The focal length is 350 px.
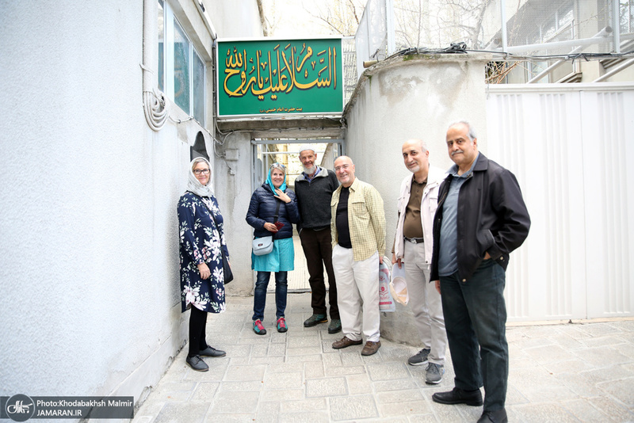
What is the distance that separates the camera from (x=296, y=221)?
13.9 ft

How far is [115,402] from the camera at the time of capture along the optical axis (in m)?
2.28

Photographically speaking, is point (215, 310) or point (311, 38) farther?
point (311, 38)

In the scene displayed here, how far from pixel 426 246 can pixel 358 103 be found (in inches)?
100

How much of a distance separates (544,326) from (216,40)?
238 inches

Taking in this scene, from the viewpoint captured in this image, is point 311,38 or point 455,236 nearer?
point 455,236

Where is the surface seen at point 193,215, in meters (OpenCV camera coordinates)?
(-1.13, 0.04, 3.18)

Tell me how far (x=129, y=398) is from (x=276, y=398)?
3.46 feet

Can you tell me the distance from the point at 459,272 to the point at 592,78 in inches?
218

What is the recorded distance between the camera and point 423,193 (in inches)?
115

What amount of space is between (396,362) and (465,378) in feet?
2.79

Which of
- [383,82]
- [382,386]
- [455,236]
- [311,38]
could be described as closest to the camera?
[455,236]

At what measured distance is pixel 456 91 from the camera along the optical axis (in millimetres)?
3549

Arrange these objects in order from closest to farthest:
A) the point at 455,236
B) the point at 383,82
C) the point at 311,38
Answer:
the point at 455,236, the point at 383,82, the point at 311,38

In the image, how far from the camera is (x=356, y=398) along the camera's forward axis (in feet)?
8.89

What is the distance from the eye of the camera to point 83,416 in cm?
195

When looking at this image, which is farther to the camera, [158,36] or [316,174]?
[316,174]

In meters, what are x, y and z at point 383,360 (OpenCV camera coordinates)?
(0.64, 1.44, 3.35)

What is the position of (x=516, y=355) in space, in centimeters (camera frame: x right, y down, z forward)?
(190, 137, 330)

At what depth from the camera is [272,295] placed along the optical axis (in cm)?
575

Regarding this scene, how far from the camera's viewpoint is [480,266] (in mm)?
2199

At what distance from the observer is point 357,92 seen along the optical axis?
4.57 meters

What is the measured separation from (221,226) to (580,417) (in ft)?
10.6
